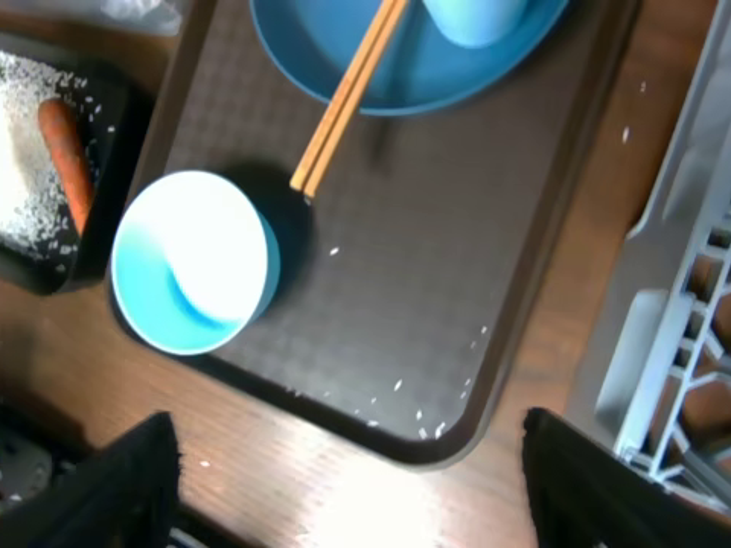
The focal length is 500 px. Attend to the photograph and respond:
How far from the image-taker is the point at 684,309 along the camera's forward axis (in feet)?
0.67

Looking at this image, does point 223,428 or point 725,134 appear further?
point 223,428

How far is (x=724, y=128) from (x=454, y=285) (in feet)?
0.52

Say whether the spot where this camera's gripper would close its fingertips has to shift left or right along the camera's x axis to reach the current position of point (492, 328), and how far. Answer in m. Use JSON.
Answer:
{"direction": "right", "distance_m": 0.084}

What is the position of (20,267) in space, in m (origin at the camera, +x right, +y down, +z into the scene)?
(-0.299, -0.006, 0.410)

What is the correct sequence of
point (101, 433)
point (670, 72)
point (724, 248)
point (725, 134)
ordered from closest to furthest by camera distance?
point (725, 134) < point (724, 248) < point (670, 72) < point (101, 433)

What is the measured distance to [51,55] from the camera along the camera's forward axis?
0.41 meters

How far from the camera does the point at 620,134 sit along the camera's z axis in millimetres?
299

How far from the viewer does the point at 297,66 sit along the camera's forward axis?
318mm

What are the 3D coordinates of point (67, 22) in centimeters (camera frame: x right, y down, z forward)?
(-26.1, -22.1, 41.6)

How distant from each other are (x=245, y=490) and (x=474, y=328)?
0.669 feet

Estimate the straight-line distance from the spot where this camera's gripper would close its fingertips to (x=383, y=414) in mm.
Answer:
241

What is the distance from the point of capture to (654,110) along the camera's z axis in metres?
0.30

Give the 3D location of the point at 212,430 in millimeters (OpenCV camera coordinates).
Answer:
(-115, 118, 366)

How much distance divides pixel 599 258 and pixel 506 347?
3.02 inches

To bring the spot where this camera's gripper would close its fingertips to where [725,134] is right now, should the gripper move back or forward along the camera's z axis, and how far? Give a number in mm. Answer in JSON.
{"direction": "forward", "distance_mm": 107}

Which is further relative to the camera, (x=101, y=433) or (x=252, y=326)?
(x=101, y=433)

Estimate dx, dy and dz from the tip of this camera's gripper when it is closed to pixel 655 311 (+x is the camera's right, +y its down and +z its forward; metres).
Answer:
(0.136, -0.017, 0.135)

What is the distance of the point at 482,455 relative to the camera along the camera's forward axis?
0.31 m

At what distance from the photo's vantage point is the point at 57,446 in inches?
15.35

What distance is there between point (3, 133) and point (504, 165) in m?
0.43

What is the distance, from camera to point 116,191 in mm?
374

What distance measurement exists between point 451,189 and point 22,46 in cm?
39.2

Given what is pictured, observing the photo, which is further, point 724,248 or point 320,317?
point 320,317

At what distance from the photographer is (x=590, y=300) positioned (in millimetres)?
301

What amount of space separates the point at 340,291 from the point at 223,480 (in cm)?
16.9

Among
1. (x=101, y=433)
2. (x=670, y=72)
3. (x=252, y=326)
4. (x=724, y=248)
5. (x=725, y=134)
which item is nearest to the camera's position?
(x=725, y=134)
